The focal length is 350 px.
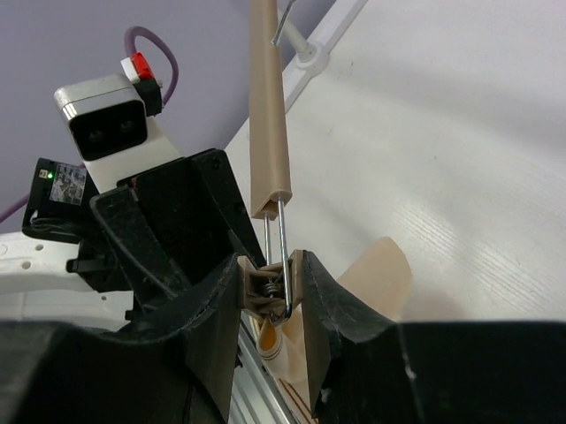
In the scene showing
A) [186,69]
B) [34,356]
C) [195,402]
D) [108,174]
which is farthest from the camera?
[186,69]

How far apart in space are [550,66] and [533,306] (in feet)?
0.89

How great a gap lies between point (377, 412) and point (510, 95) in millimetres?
479

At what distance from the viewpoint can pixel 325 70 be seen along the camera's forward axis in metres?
0.62

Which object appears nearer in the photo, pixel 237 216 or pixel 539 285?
pixel 237 216

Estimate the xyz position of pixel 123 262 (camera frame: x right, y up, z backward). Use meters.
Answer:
(-0.092, -0.027, -0.198)

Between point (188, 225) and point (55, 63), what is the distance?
0.48 meters

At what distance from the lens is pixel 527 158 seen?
0.38 meters

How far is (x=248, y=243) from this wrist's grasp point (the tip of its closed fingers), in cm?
7.3

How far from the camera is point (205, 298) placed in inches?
3.70

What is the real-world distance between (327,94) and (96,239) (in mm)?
443

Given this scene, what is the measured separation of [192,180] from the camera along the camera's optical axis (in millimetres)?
230

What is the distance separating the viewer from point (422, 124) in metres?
0.47

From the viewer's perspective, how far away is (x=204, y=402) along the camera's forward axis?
74 millimetres

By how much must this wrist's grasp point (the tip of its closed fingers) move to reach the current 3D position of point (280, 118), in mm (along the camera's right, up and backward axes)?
(3, 64, -13)

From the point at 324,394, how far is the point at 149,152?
206 millimetres

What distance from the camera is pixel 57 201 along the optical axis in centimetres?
25.8

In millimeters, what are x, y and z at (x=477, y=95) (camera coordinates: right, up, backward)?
(241, 149, -433)

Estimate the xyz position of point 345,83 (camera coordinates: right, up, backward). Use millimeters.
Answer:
(101, 218, -579)

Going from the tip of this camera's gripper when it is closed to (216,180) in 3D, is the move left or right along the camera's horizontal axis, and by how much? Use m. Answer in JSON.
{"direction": "left", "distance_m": 0.039}

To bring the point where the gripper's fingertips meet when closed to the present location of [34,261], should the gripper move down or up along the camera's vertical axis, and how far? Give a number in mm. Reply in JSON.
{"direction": "down", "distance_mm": 25}

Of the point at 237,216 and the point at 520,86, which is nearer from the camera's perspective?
the point at 237,216

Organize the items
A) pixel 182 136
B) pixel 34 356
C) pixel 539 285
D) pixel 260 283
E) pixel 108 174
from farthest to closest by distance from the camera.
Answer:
pixel 182 136 → pixel 539 285 → pixel 108 174 → pixel 260 283 → pixel 34 356

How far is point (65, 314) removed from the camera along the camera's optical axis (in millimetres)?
434

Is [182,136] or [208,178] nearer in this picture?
[208,178]

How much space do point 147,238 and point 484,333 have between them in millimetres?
195

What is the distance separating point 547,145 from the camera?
36.8 centimetres
